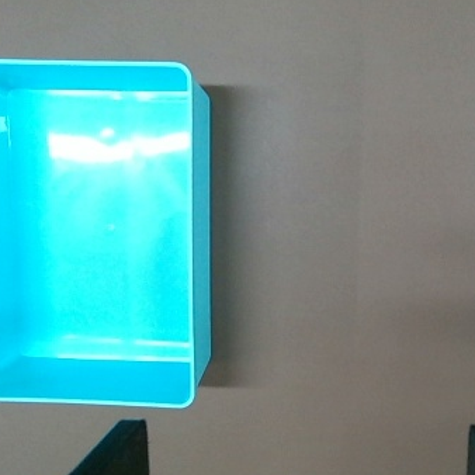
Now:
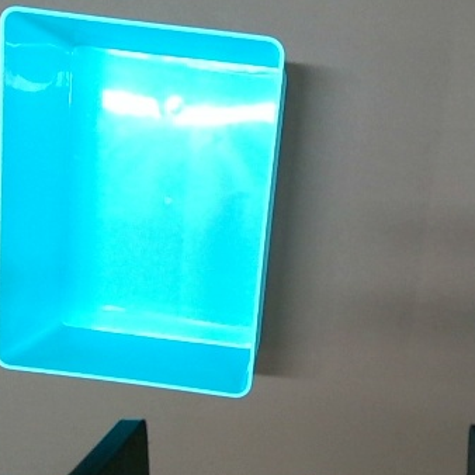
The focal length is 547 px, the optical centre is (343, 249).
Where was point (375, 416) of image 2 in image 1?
[331, 419]
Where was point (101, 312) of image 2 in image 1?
[56, 340]
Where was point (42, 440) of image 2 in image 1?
[12, 471]
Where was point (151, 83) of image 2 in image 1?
[83, 118]
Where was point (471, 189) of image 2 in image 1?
[397, 188]
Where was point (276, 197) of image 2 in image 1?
[212, 215]
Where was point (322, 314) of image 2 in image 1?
[268, 323]
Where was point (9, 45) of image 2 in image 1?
out of view
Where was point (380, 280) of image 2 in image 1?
[320, 285]
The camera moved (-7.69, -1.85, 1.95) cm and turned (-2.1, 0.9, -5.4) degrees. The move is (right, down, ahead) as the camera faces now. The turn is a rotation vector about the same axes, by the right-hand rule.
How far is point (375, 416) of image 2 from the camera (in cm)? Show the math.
In image 1: (331, 419)
Lens distortion: small
Corrected for the turn = (331, 419) rotated by (2.1, -0.9, 5.4) degrees = (308, 395)
Shift in x = 308 - 375 = -67 px
Pixels from centre = 308 - 343 = -35 px
Depth = (focal length × move right - pixels from centre × move ahead) / shift = (547 × (-7.69) - (-35) × 1.95) / (-67) = (-4206.43 - (-68.25)) / (-67) = -4138.18 / (-67) = 61.8 cm
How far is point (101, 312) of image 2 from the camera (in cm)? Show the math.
In image 1: (56, 340)
Lens distortion: small
Corrected for the turn = (56, 340) rotated by (2.1, -0.9, 5.4) degrees = (40, 292)
Shift in x = 40 - 101 = -61 px
Pixels from centre = 40 - 343 = -303 px
Depth = (focal length × move right - pixels from centre × move ahead) / shift = (547 × (-7.69) - (-303) × 1.95) / (-61) = (-4206.43 - (-590.85)) / (-61) = -3615.58 / (-61) = 59.3 cm
